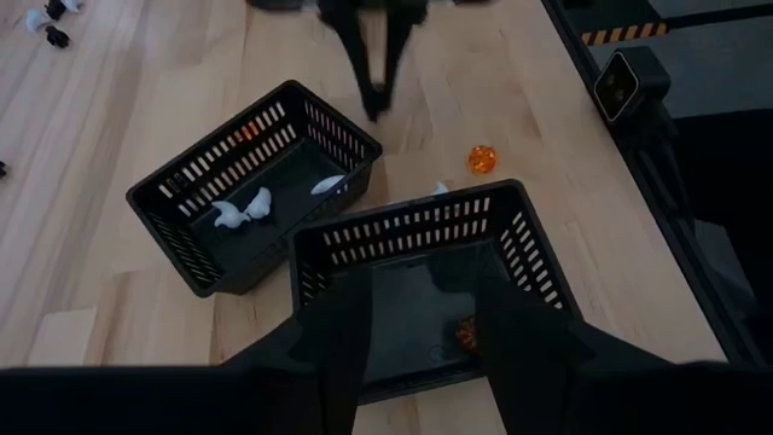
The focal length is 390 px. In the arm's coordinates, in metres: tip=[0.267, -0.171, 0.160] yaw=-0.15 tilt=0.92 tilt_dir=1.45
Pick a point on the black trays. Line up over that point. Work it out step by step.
Black trays: at (254, 193)
Going straight down, the gripper lands at: (420, 376)
Error right in the image ≈ -0.132 m
Error up in the image ≈ 0.155 m
Image right, in the arm's axes = (cos(yaw), sin(yaw)) = (cos(-0.15), sin(-0.15)) = (0.989, -0.149)
Image up, in the arm's axes = (-sin(yaw), cos(yaw)) = (0.149, 0.989)
Move = error right × image right + error up × image up = -0.132 × (0.989, -0.149) + 0.155 × (0.149, 0.989) = (-0.107, 0.173) m
New position = tip + move = (0.267, -0.171) + (-0.107, 0.173) = (0.160, 0.002) m
Distance to move = √((-0.107)² + 0.173²) = 0.203 m
Already lined up (within 0.02 m)? 0.203 ≥ 0.02, so no
